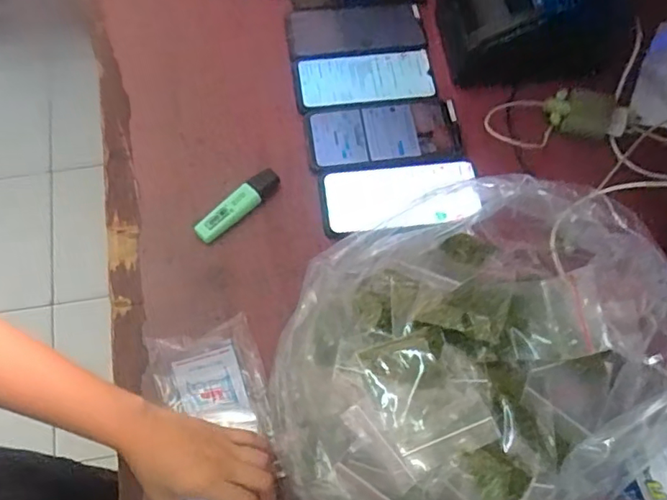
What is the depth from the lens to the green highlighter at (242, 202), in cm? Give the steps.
Edges: (197, 238), (277, 174)
Real span parallel to the image plane ≈ 11.1 cm
Apparent span = √((277 - 197)² + (238 - 174)²) = 102 px
Focal length ≈ 550 px
Depth = focal length × real span / apparent span = 550 × 11.1 / 102 = 59.9 cm
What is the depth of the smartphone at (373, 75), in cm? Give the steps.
Edges: (296, 85), (431, 72)
Real span parallel to the image plane ≈ 16.0 cm
Apparent span = √((431 - 296)² + (85 - 72)²) = 136 px
Depth = focal length × real span / apparent span = 550 × 16.0 / 136 = 64.7 cm
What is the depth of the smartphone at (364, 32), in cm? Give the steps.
Edges: (286, 36), (421, 23)
Real span parallel to the image plane ≈ 16.7 cm
Apparent span = √((421 - 286)² + (36 - 23)²) = 136 px
Depth = focal length × real span / apparent span = 550 × 16.7 / 136 = 67.5 cm
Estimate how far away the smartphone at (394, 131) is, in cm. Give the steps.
Edges: (309, 144), (459, 127)
Real span parallel to the image plane ≈ 16.9 cm
Apparent span = √((459 - 309)² + (144 - 127)²) = 151 px
Depth = focal length × real span / apparent span = 550 × 16.9 / 151 = 61.6 cm
